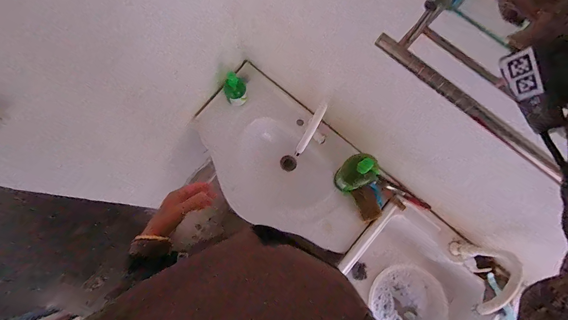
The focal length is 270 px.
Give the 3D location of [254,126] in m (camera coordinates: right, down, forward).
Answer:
(-0.113, -0.128, 1.041)

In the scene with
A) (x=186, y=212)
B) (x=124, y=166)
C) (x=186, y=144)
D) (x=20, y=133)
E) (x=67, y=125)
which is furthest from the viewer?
(x=186, y=144)

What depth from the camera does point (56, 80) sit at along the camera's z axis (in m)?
0.589

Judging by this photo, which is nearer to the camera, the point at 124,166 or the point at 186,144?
the point at 124,166

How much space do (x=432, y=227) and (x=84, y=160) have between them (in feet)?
3.889

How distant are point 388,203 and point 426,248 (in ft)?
0.833

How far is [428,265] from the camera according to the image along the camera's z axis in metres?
1.010

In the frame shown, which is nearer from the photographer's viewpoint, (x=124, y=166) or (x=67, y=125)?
(x=67, y=125)

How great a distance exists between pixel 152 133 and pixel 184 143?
154mm

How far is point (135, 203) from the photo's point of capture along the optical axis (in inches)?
41.88

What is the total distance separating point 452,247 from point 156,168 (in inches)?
43.86

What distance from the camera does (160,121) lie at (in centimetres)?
96.0

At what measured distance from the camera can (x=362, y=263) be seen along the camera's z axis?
109.0 centimetres

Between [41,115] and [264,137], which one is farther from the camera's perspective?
[264,137]

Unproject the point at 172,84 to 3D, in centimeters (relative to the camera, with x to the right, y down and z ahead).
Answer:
(-36.9, -25.0, 90.7)

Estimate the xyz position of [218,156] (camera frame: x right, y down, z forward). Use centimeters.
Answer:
(-25.0, -1.5, 104.8)

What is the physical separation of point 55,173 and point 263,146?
62.7 cm

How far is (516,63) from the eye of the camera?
0.735 ft

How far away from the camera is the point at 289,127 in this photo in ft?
3.406

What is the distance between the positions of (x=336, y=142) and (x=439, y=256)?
55.0cm

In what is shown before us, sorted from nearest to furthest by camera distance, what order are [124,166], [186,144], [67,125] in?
[67,125] → [124,166] → [186,144]

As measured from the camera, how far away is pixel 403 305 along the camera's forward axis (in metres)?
1.017

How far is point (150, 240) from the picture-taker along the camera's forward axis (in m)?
0.480
